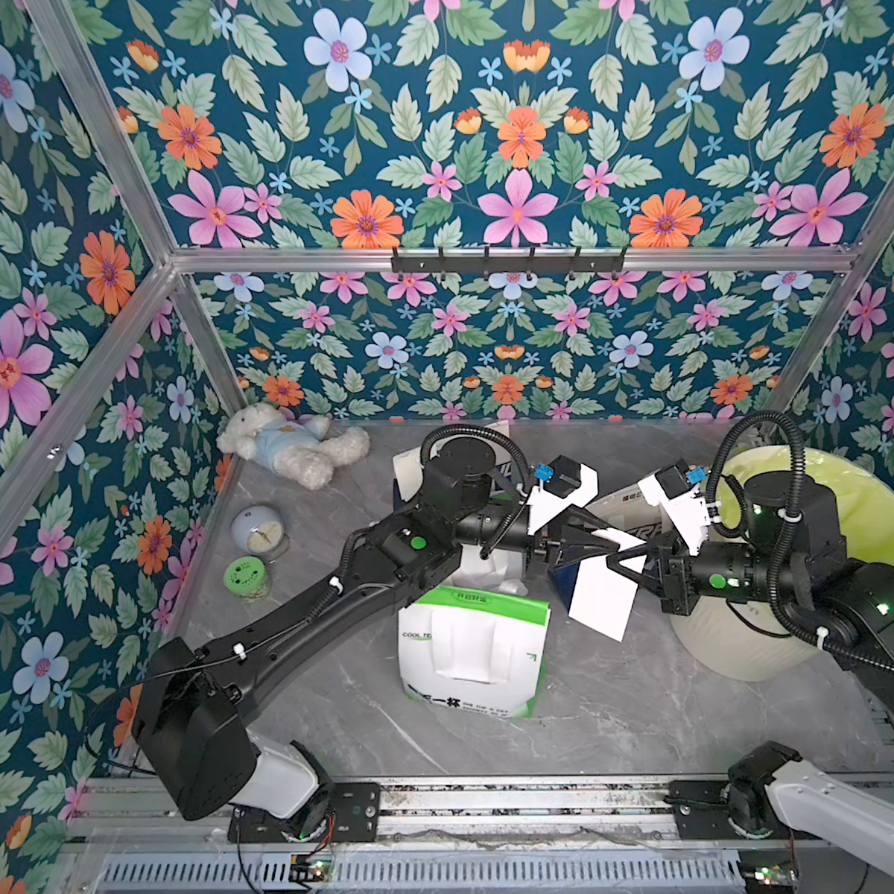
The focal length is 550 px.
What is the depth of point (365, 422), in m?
1.257
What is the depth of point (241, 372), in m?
1.159
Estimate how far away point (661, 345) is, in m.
1.114
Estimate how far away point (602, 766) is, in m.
0.795
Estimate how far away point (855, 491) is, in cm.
77.2
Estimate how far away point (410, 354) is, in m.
1.131
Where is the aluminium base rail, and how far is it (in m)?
(432, 816), 0.762 m
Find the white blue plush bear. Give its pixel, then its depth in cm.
(295, 448), 106.8 cm
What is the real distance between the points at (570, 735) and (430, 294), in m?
0.792
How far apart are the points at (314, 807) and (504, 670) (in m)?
0.277
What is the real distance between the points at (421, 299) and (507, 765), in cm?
80.6
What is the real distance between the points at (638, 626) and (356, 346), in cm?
75.8
